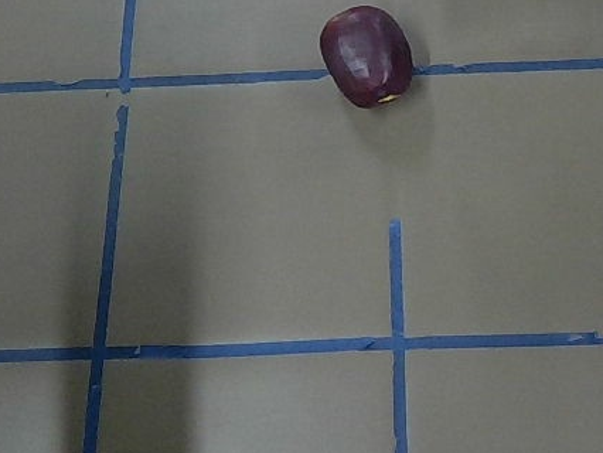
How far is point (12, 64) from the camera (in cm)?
90.7
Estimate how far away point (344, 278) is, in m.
0.81
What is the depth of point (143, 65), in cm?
90.2
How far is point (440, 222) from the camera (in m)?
0.83
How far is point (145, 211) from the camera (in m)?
0.84
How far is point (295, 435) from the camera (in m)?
0.76
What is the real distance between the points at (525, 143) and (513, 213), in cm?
6.2
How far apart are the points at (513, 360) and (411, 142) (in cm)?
20.1
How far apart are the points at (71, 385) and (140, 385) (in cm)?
5.8
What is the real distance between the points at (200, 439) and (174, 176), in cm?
22.0
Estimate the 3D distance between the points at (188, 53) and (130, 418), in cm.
31.9
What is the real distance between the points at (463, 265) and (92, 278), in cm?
30.8
